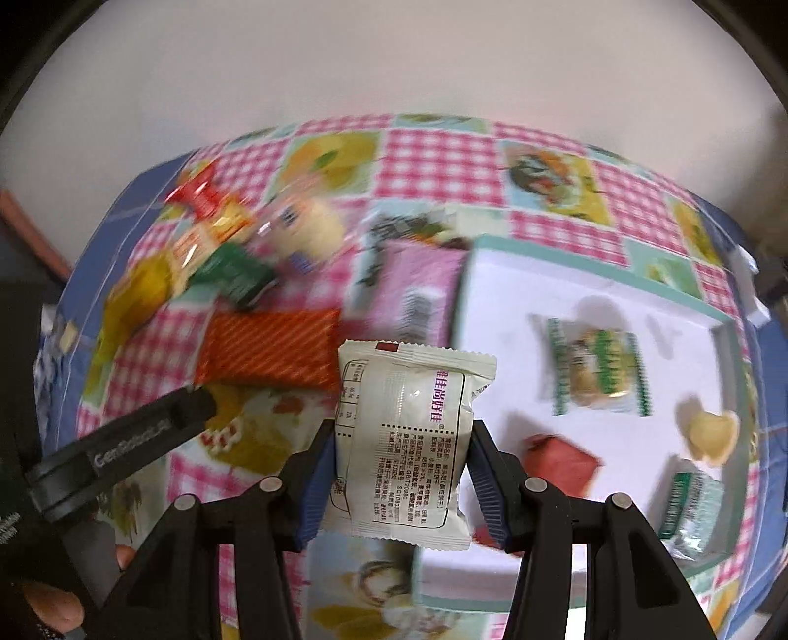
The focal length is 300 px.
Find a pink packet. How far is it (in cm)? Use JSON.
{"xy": [411, 307], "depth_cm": 16.6}
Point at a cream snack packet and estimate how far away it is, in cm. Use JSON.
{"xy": [403, 412], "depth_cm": 10.7}
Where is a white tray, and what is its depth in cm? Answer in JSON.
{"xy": [515, 285], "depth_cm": 20.8}
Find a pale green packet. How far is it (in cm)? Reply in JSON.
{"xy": [597, 363], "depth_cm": 16.0}
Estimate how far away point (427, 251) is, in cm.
18.1
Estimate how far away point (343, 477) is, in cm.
10.3
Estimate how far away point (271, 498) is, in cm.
6.8
